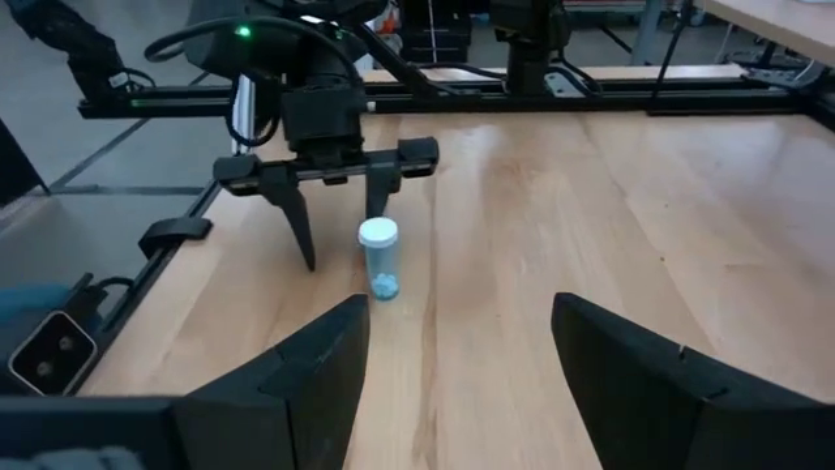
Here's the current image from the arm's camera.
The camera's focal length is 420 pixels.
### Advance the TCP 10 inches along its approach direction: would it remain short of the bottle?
No

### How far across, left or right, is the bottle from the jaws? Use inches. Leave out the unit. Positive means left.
1.5

